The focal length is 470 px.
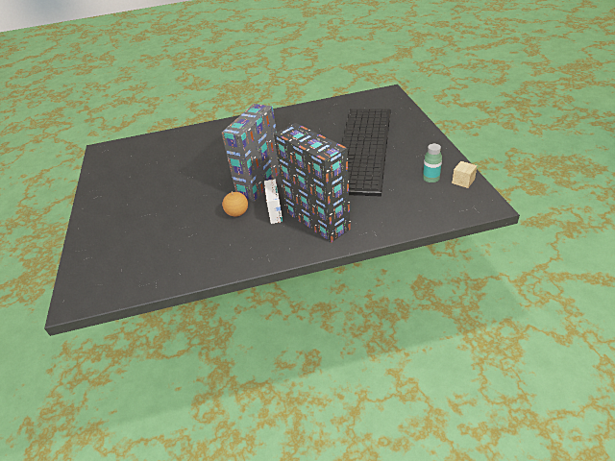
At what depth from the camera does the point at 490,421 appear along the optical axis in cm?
135.2

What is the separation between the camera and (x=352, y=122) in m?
1.434

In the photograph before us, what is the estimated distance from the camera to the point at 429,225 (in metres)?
1.085

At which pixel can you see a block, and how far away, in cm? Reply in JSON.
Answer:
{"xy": [464, 174], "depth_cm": 115.5}

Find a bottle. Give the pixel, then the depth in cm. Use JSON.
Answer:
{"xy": [432, 163], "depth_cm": 116.5}

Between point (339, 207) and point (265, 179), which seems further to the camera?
point (265, 179)

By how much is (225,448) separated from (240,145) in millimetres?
880

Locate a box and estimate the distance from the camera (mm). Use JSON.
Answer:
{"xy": [252, 150], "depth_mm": 1137}

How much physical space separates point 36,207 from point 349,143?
1798mm

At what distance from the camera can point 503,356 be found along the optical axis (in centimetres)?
150.1

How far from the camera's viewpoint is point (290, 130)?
3.352ft

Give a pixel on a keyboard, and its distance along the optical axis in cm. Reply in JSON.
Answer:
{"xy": [366, 150], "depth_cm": 131.2}

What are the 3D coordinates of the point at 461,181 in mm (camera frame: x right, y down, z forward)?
(387, -122, 1173)

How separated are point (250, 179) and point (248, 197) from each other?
65 millimetres

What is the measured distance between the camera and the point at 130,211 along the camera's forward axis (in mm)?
1228

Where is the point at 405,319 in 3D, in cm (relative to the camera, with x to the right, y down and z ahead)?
(34.6, 31.2, 164.3)

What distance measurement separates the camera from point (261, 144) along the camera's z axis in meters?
1.172

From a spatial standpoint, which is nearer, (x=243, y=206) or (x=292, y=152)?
(x=292, y=152)

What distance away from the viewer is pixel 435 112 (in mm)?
2690

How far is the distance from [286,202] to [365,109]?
526 mm

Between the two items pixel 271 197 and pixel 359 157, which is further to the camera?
pixel 359 157
